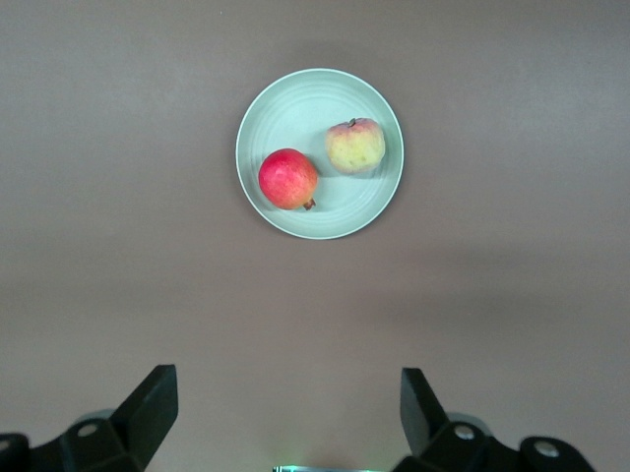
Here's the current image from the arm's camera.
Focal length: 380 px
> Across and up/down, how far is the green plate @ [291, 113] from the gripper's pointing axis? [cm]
Move the gripper 2.1 centimeters to the left and 18.7 centimeters up.
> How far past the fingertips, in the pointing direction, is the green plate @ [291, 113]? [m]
The green plate @ [291, 113]: 0.382 meters.
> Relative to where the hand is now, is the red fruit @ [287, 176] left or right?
Confirmed: left.
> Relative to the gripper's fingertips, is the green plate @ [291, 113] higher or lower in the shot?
In the shot, the green plate @ [291, 113] appears higher than the gripper's fingertips.
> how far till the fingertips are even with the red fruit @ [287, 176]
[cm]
Looks like 32.4 centimeters.
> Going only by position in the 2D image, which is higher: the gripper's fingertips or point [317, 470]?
In the 2D image, the gripper's fingertips appear higher than point [317, 470].
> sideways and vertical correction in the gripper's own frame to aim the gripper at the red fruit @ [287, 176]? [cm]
The alignment correction needed for the red fruit @ [287, 176] in the gripper's frame is 2.3 centimeters to the left and 9.9 centimeters up.
